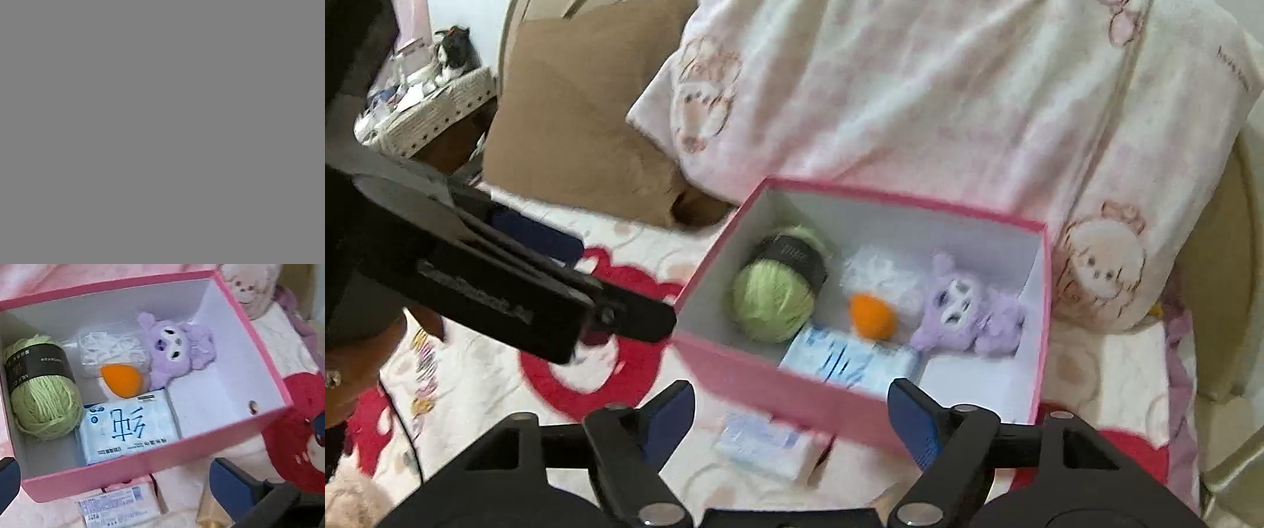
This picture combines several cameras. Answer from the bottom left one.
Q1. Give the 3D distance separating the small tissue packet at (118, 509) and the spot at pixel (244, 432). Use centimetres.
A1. About 16.3 centimetres apart.

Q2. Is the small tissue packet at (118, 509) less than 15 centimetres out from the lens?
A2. No.

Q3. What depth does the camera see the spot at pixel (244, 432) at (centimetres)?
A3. Roughly 37.9 centimetres.

